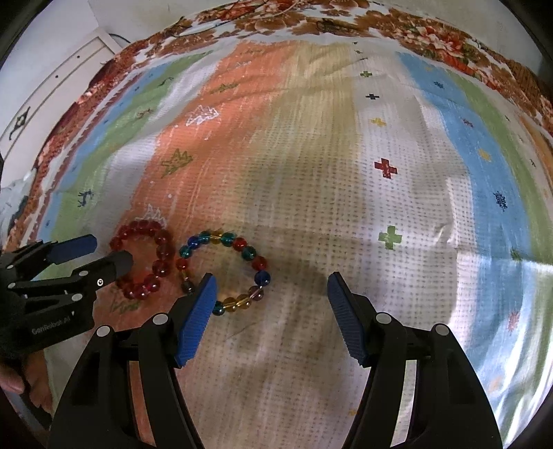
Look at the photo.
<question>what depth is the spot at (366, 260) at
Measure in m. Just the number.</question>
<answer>0.120</answer>
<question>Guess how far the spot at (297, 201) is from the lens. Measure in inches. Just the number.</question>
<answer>5.7</answer>
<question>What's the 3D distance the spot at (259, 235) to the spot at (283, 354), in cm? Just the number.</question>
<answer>7.7</answer>
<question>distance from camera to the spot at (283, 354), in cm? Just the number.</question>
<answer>10.7</answer>
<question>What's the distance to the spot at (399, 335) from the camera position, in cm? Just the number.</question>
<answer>6.1</answer>
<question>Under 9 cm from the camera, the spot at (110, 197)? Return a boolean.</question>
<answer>false</answer>
